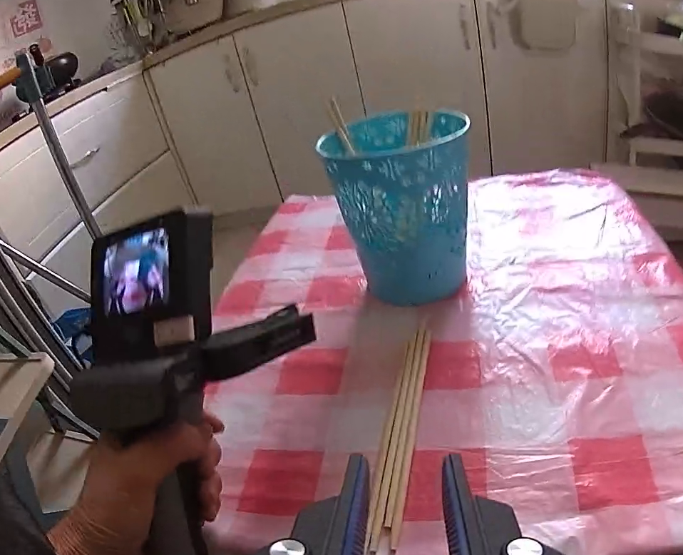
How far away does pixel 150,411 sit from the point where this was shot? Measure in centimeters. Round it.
19

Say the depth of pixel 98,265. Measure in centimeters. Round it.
25

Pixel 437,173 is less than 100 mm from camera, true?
no

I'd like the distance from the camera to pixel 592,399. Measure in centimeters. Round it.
27

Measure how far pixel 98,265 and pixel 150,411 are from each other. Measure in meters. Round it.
0.12

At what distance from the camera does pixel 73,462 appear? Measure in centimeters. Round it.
48

